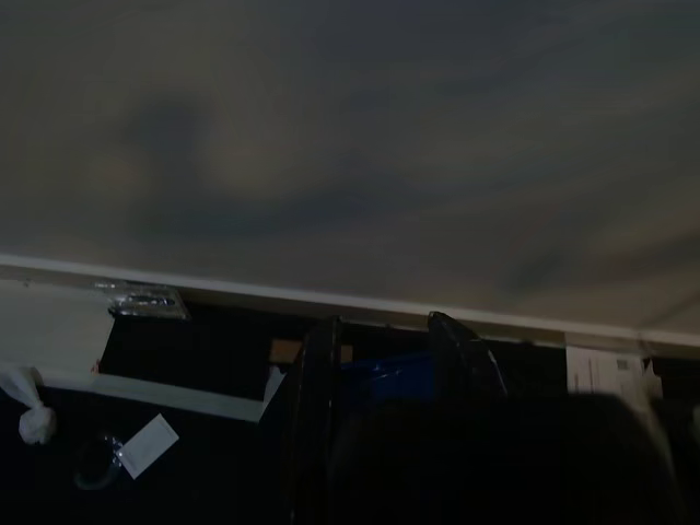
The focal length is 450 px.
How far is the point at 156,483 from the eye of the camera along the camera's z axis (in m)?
0.551

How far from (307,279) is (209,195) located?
0.187m

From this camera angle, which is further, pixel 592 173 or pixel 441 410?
pixel 592 173

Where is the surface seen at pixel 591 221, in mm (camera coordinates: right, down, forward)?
(212, -37, 393)

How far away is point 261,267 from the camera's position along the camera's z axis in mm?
551

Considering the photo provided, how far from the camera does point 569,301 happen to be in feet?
1.783

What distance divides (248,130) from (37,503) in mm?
530

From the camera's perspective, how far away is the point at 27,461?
55.4cm

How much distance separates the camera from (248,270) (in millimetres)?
565

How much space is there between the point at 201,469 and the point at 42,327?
31.3cm

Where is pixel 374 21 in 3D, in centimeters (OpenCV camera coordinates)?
(1.2, -13.5, 24.7)

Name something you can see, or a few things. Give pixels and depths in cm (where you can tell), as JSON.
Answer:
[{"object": "white wad", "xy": [33, 421], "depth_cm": 56.5}, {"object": "silver wrapper", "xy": [138, 298], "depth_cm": 62.9}, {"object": "pan", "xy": [382, 377]}]

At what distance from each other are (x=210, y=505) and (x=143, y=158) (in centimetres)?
42.5

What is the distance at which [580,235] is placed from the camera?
1.360 feet

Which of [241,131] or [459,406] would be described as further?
[241,131]

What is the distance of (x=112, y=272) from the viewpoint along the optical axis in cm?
60.9

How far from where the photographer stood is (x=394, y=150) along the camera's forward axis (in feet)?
1.114

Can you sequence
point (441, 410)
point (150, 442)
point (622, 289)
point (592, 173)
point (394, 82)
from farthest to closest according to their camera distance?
1. point (150, 442)
2. point (622, 289)
3. point (592, 173)
4. point (394, 82)
5. point (441, 410)
